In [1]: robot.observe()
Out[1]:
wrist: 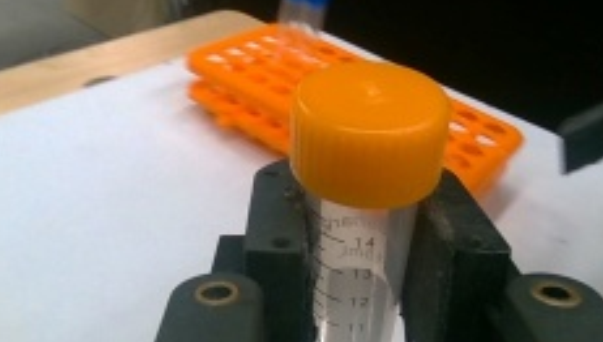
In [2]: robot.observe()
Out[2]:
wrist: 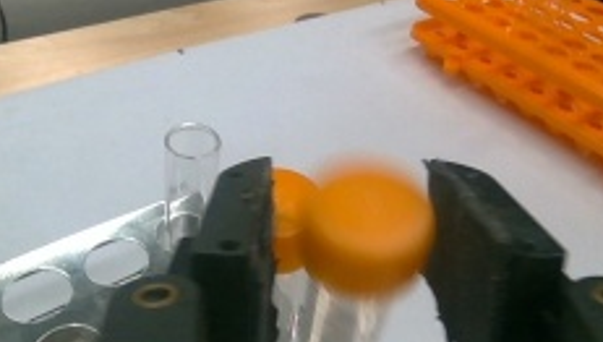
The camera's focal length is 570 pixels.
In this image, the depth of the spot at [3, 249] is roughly 25.5cm.
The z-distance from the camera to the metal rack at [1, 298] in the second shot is 15.2cm.
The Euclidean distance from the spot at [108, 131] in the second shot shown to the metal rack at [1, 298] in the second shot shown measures 18.9cm.
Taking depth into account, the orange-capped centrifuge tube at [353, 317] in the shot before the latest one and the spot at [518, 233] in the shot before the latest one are 34.0cm apart.
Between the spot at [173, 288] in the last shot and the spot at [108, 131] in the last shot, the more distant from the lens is the spot at [108, 131] in the last shot.
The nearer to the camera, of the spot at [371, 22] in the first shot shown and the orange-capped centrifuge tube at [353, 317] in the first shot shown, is the orange-capped centrifuge tube at [353, 317] in the first shot shown.
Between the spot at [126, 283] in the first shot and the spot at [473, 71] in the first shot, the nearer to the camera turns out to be the spot at [126, 283] in the first shot.
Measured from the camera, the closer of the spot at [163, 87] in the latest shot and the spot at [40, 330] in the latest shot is the spot at [40, 330] in the latest shot.
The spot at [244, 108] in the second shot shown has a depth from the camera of 36.4cm.
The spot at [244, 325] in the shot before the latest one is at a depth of 6.6cm.
